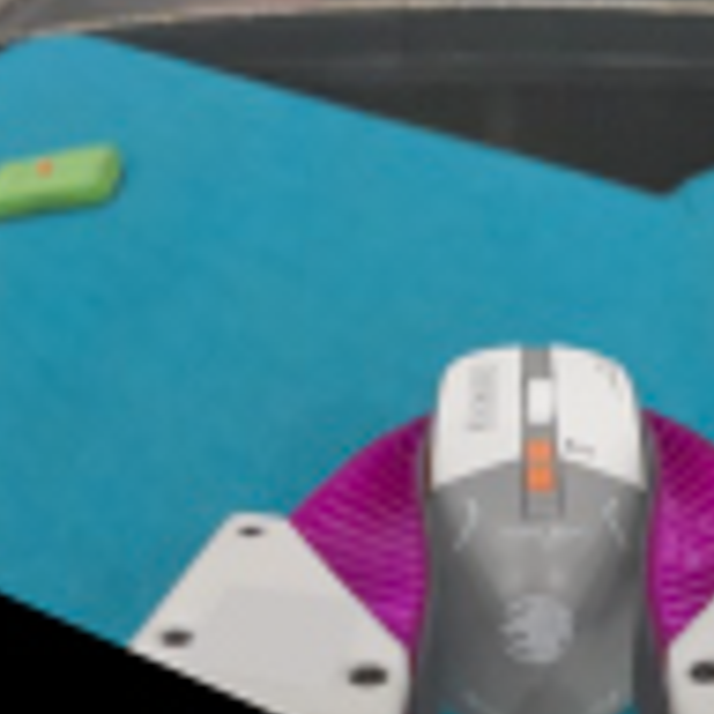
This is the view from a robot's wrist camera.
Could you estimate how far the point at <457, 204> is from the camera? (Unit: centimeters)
Somewhere near 35.2 cm.
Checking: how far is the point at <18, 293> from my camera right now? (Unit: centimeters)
Roughly 34.8 cm.
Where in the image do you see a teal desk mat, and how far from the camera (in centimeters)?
<383, 278>, 32.0 cm
